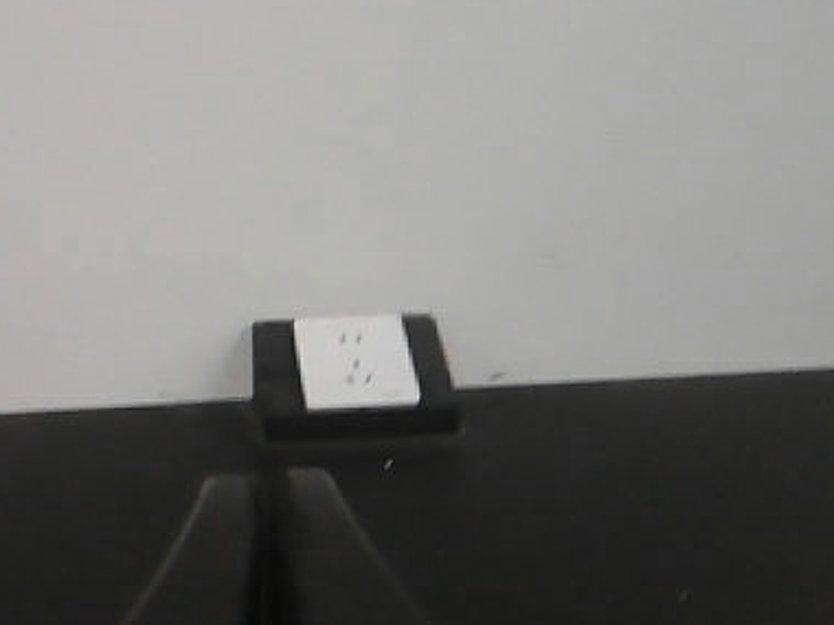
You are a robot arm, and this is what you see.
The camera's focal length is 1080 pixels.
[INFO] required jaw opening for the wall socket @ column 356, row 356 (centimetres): 8.7
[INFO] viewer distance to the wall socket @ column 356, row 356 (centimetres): 83.1
